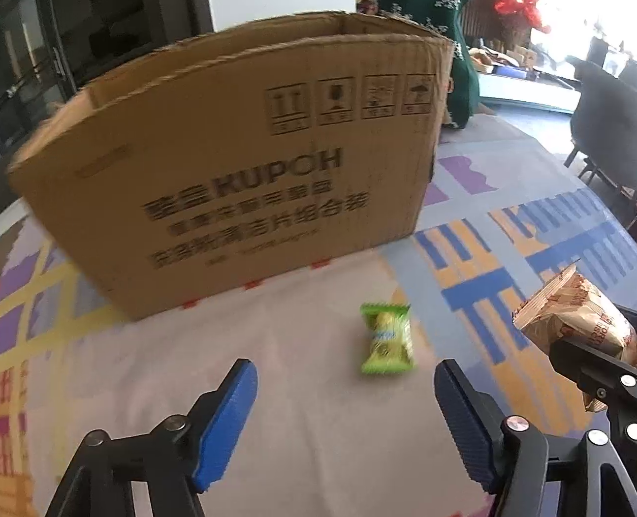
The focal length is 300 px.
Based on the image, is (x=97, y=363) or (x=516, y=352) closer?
(x=516, y=352)

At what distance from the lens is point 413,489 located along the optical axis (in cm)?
11.9

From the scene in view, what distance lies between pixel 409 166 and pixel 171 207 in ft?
0.435

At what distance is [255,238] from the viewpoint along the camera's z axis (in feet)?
0.582

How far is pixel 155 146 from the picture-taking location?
113mm

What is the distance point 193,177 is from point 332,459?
0.159 meters

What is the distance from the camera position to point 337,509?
11.7cm

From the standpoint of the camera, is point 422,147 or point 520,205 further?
point 520,205

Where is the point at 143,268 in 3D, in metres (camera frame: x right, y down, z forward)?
(-0.108, 0.004, 0.163)

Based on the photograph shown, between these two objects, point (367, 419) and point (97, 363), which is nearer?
point (367, 419)

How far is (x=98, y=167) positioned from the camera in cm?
10.7

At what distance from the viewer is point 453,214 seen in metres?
0.241

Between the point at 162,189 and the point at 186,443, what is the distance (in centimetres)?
11.3

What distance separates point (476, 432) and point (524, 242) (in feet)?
0.692

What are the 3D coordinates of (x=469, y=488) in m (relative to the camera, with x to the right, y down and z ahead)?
(0.080, 0.124, 0.113)

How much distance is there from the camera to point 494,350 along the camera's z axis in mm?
162

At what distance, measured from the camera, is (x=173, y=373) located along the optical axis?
0.569 ft

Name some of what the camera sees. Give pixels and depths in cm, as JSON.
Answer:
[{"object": "green candy", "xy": [387, 339], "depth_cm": 16.3}, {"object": "box", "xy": [231, 187], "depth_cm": 14.4}]
